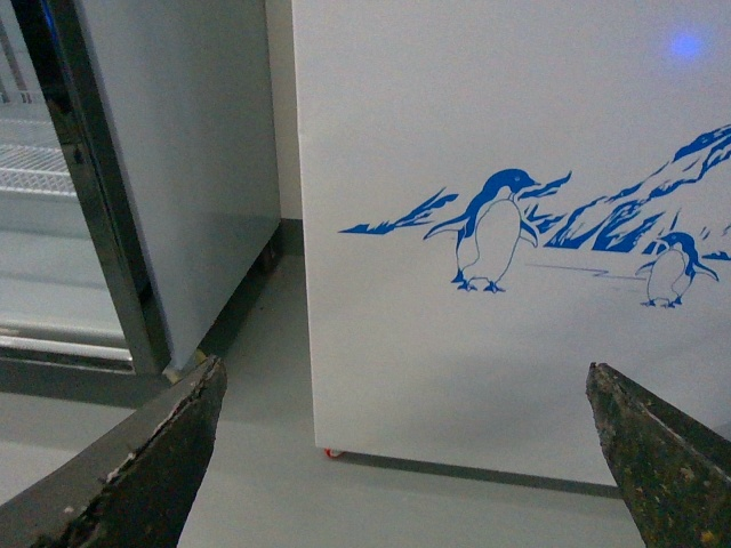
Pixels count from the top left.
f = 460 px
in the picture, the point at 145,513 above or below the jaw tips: below
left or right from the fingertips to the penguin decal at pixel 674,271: right
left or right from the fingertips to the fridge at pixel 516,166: right
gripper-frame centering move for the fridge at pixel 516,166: 4.6 inches right; 1.4 inches down
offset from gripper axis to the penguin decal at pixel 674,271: 10.5 inches right; 4.9 inches down
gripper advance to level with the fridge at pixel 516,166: 11.6 inches
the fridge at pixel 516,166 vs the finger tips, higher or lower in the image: higher
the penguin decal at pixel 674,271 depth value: 15.8 inches
